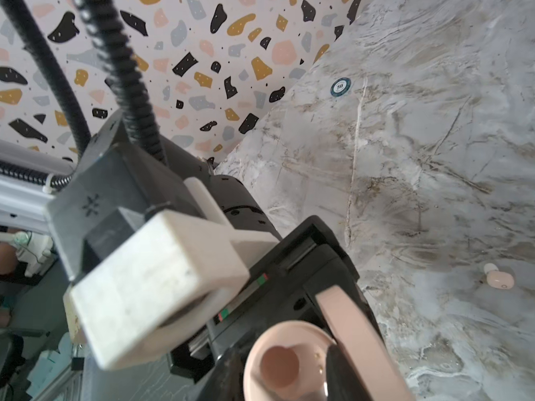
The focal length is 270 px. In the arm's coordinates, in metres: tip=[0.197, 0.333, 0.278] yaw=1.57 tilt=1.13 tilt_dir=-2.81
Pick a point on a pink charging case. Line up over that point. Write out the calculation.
Pink charging case: at (292, 370)
Spot straight below the gripper: (279, 360)
Gap right in the image: about 0.003 m
Gap up in the image: about -0.003 m
Image right, in the arm's axes = (cos(yaw), sin(yaw)) = (cos(1.57), sin(1.57)) = (0.001, 1.000)
Image up, in the arm's axes = (-sin(yaw), cos(yaw)) = (-1.000, 0.001)
Move = gap right * image right + gap up * image up = 0.003 * (0.001, 1.000) + (-0.003) * (-1.000, 0.001) = (0.003, 0.003) m
New position = tip + move = (0.197, 0.333) + (0.003, 0.003) = (0.200, 0.336) m
Distance to move = sqrt(0.003^2 + 0.003^2) = 0.004 m
Already lined up (within 0.02 m)? 0.004 < 0.02, so yes
